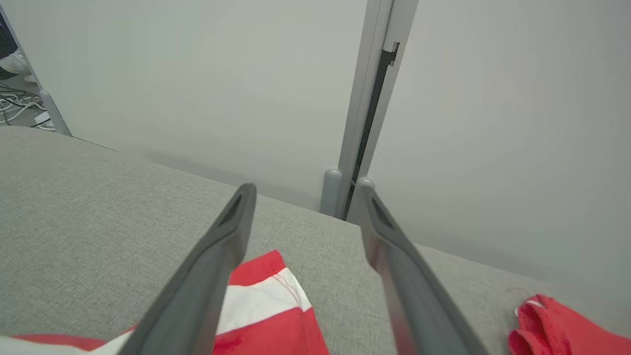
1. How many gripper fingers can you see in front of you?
There are two gripper fingers in view.
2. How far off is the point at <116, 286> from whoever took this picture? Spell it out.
Twenty centimetres.
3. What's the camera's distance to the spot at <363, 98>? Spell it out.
Forty-seven centimetres.
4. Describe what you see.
Two dark gripper fingers reach over a grey surface with a red and white striped cloth between them, a crumpled red cloth at the right, and pale partition panels behind.
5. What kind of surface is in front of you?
A grey, speckled, fabric-like surface.
